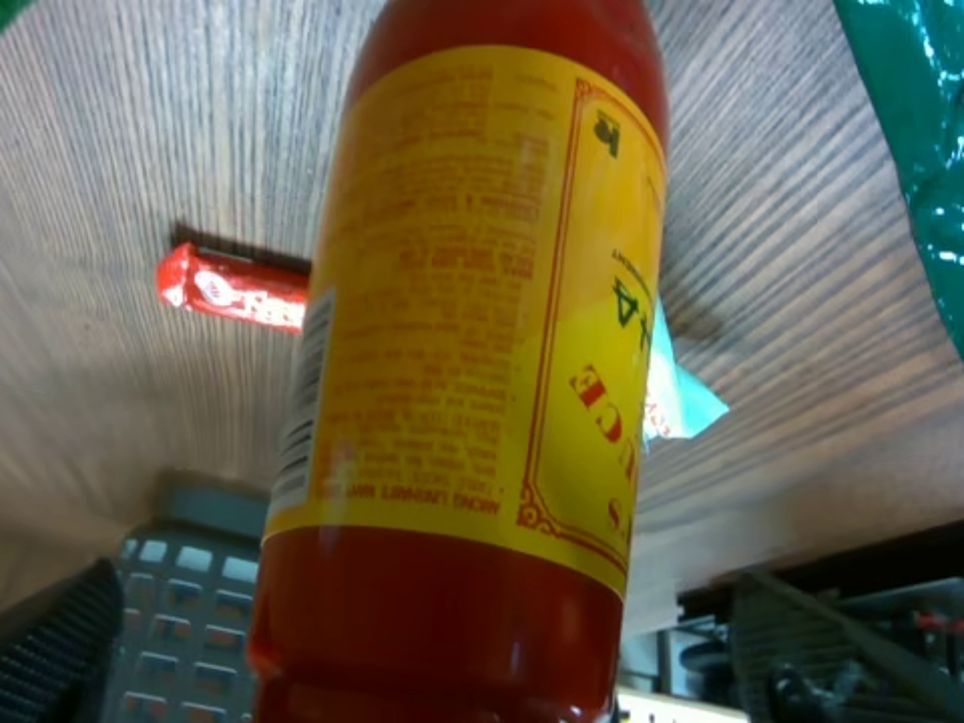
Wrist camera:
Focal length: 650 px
- How much should the claw move across and up or down to aim at the bottle in cm? Digits only. Count left and up as positive.
= [-0.2, 1.5]
